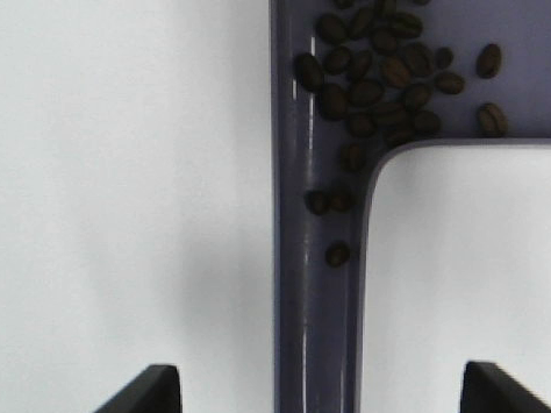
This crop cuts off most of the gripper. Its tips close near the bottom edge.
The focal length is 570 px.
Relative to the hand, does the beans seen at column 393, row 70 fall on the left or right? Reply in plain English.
Right, no doubt.
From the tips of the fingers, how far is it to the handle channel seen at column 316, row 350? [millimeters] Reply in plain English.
Around 87 mm, I'd say.
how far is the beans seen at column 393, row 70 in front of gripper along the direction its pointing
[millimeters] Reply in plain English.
That'd be 96 mm.
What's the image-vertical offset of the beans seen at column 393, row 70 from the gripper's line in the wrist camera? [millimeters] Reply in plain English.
Go 62 mm up.
